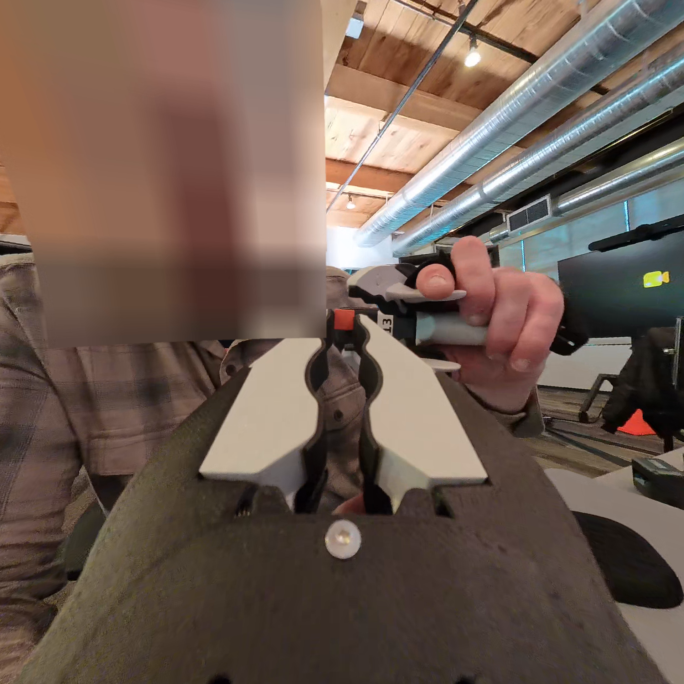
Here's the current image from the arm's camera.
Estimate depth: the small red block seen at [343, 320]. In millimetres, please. 134 millimetres
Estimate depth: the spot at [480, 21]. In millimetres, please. 2273 millimetres
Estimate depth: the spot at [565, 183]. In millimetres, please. 4250 millimetres
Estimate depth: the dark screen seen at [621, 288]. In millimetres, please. 2957 millimetres
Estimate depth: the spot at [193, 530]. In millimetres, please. 54 millimetres
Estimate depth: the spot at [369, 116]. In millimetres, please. 2847 millimetres
